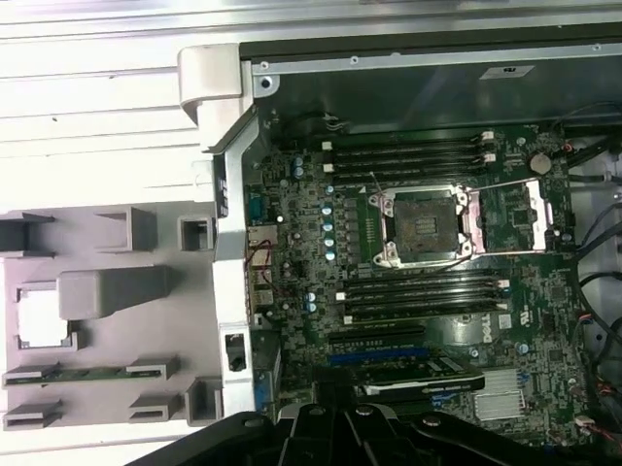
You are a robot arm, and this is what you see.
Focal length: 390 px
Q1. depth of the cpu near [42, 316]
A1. 34.8 centimeters

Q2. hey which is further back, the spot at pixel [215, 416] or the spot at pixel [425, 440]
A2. the spot at pixel [215, 416]

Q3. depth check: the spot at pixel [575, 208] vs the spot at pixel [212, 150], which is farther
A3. the spot at pixel [575, 208]

